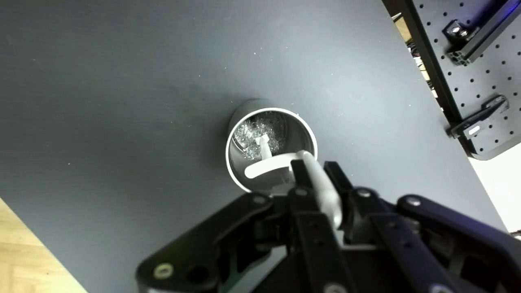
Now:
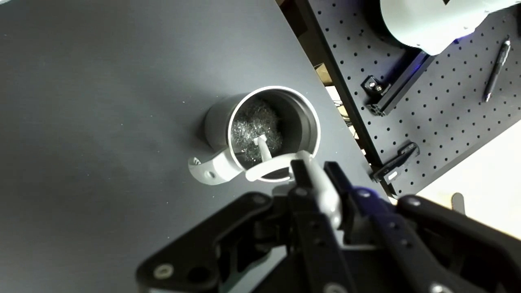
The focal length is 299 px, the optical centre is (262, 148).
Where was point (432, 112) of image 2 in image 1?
out of view
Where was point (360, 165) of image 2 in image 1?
[436, 120]
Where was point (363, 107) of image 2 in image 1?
[443, 56]
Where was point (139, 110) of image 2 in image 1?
[214, 61]
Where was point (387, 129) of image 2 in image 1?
[471, 80]
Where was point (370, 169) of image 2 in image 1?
[448, 123]
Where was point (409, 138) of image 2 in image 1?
[496, 91]
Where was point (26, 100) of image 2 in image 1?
[121, 53]
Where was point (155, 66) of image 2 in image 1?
[229, 18]
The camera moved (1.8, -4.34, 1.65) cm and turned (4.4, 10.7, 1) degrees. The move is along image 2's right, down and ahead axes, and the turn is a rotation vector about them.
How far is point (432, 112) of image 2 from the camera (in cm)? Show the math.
Match in image 1: out of view, so can't triangulate
Estimated depth ≈ 57.7 cm
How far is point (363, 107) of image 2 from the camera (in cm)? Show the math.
Match in image 1: (443, 56)
Lens distortion: small
Corrected for the turn = (443, 56) rotated by (-4.4, -10.7, -1) degrees = (370, 85)
Shift in y = 85 - 107 = -22 px
Pixels from centre = 85 - 148 = -63 px
Depth = (focal length * move down - pixels from centre * move ahead) / shift = (299 * (-4.34) - (-63) * 1.65) / (-22) = (-1297.66 - (-103.95)) / (-22) = -1193.71 / (-22) = 54.3 cm
